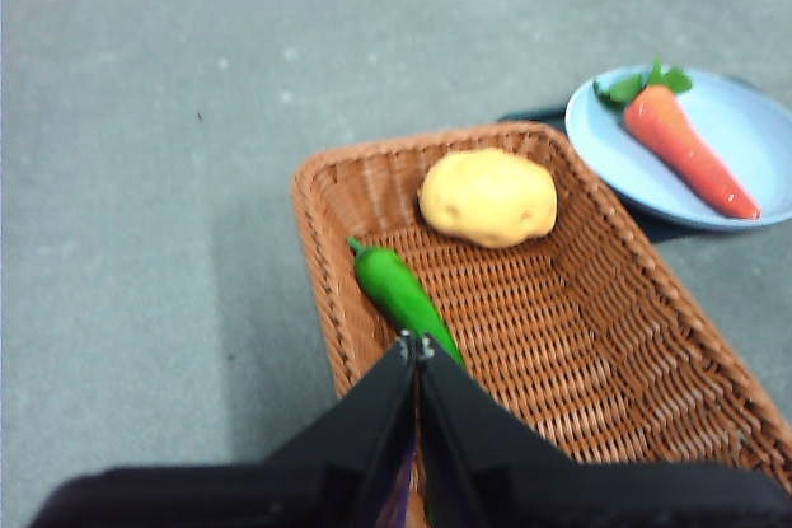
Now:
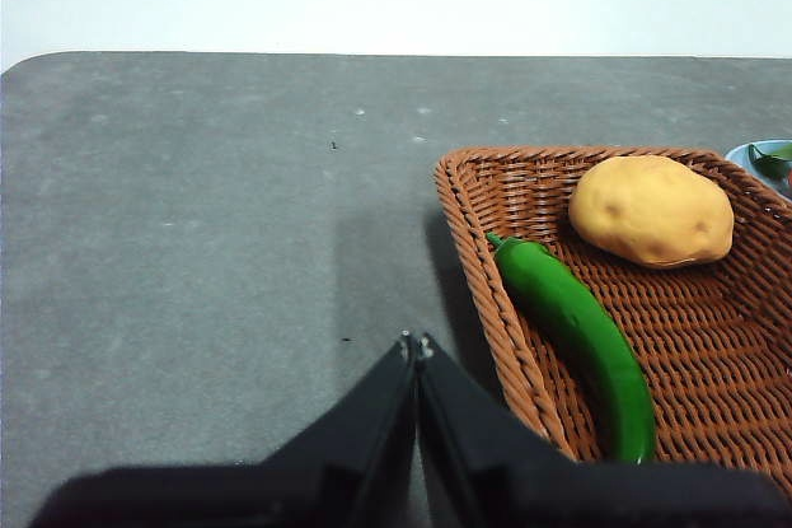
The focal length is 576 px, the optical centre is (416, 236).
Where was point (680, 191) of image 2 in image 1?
[507, 188]
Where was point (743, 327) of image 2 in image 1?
[561, 294]
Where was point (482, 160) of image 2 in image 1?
[337, 165]
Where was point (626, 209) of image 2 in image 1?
[462, 211]
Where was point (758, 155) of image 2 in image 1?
[601, 92]
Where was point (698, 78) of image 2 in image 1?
out of view
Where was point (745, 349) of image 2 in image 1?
[560, 316]
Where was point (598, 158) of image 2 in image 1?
[444, 147]
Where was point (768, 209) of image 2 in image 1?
[584, 189]
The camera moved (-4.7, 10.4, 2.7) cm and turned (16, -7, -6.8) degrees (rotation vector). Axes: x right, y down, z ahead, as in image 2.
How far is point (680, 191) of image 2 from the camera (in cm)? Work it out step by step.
Match in image 1: (507, 188)
Lens distortion: small
Without the rotation = (507, 188) rotated by (-16, 7, 6.8) degrees = (579, 367)
Shift in y = 367 - 191 = 176 px
Pixels from centre = 367 - 236 = 131 px
Depth = (focal length * move down - pixels from centre * move ahead) / shift = (576 * 10.4 - 131 * 2.7) / 176 = (5990.4 - 353.7) / 176 = 5636.7 / 176 = 32.0 cm
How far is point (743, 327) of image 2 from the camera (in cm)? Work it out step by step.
Match in image 1: (561, 294)
Lens distortion: small
Without the rotation = (561, 294) rotated by (-16, 7, 6.8) degrees = (634, 496)
Shift in y = 496 - 327 = 169 px
Pixels from centre = 496 - 236 = 260 px
Depth = (focal length * move down - pixels from centre * move ahead) / shift = (576 * 10.4 - 260 * 2.7) / 169 = (5990.4 - 702) / 169 = 5288.4 / 169 = 31.3 cm
